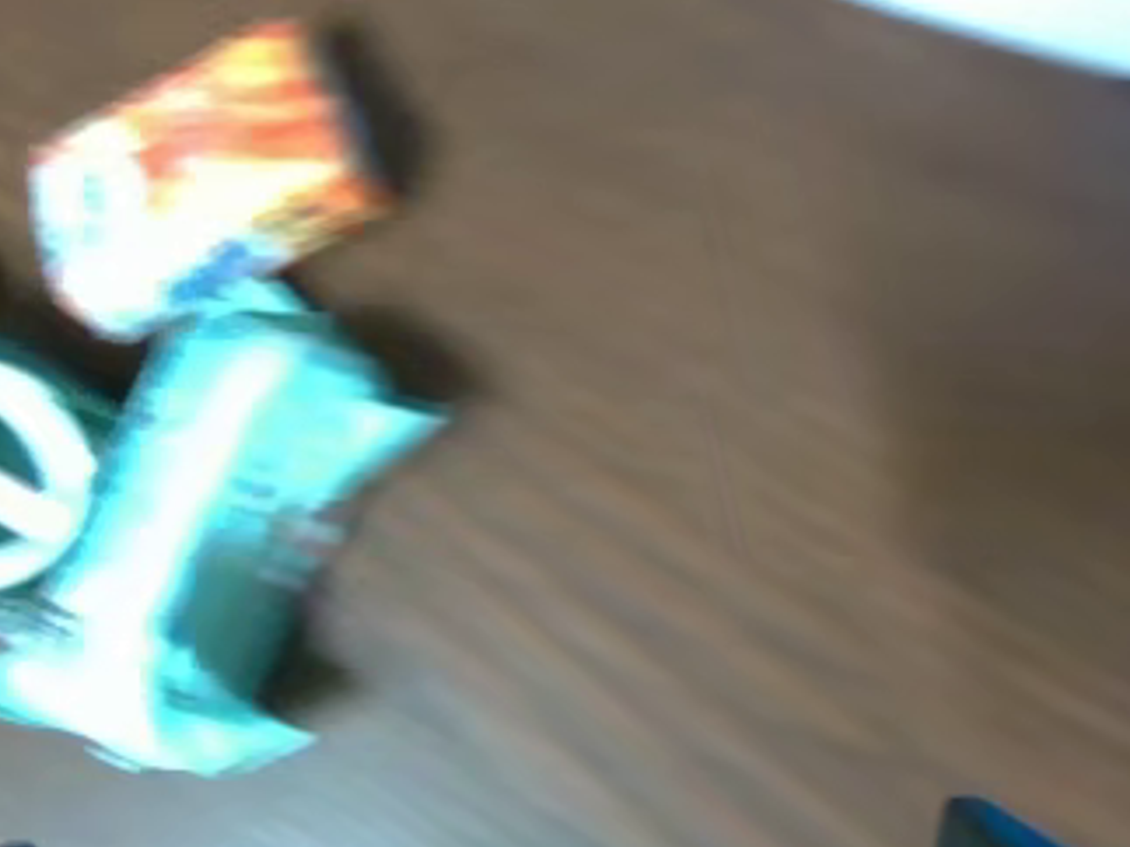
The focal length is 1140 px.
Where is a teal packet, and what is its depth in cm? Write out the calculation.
Location: (260, 428)
Endpoints: (114, 760), (346, 336)
Span in the image = sqrt((346 - 114)^2 + (760 - 336)^2) = 483 px
Real span ≈ 10.8 cm
Depth = focal length * real span / span in the image = 1140 * 10.8 / 483 = 25.5 cm
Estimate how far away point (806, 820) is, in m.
0.248
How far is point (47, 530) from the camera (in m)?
0.271
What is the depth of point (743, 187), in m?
0.267
